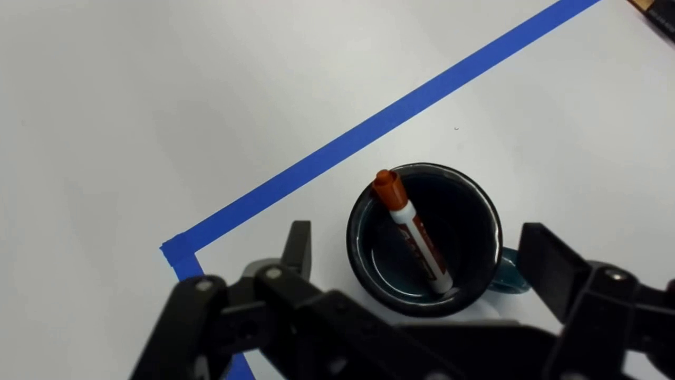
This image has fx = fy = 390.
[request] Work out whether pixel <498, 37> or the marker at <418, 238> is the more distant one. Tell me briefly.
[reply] Pixel <498, 37> is deeper.
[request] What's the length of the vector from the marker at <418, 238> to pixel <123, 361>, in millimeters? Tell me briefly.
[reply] The distance is about 285 mm.
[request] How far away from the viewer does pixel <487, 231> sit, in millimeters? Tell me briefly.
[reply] Around 257 mm.
